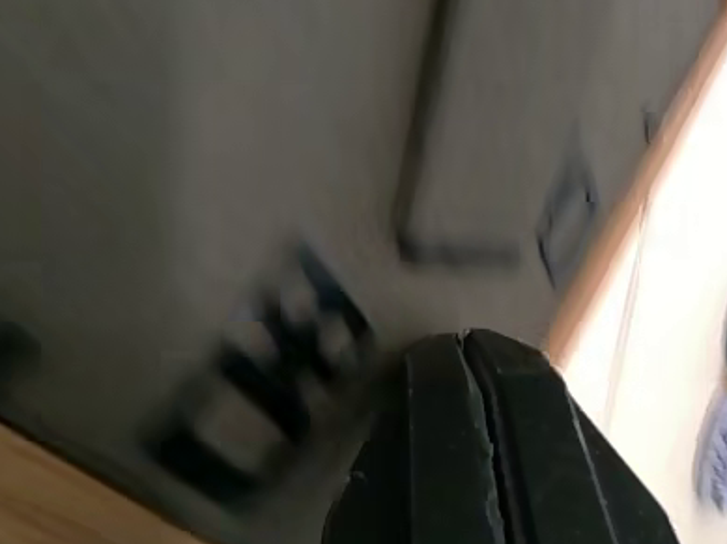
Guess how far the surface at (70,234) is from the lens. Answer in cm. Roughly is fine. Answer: I'd say 7 centimetres.
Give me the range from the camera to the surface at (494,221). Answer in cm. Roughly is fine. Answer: 11 centimetres or so.
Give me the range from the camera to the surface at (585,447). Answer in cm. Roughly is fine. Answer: The surface at (585,447) sits about 7 centimetres away.
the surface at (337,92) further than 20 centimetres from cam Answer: no
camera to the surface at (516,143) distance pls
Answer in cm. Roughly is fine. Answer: I'd estimate 11 centimetres.
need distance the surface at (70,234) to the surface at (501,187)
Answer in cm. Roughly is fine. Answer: Best guess: 6 centimetres.
